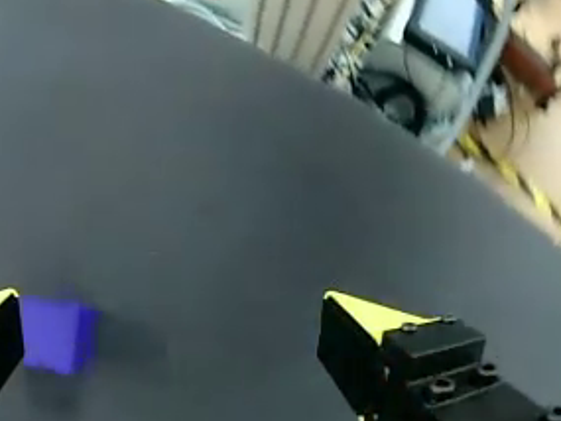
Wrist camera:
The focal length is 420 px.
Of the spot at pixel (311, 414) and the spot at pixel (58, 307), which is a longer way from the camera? the spot at pixel (311, 414)
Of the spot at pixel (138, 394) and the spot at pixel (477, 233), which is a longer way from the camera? the spot at pixel (477, 233)
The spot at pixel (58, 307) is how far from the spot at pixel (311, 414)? approx. 0.141 m
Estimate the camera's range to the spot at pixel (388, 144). approx. 0.235 m
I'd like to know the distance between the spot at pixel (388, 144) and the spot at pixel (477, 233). approx. 0.079 m
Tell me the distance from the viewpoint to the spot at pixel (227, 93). approx. 0.224 m
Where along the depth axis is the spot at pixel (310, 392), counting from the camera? approx. 0.207 m
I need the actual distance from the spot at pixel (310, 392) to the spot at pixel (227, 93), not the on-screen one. approx. 0.170 m
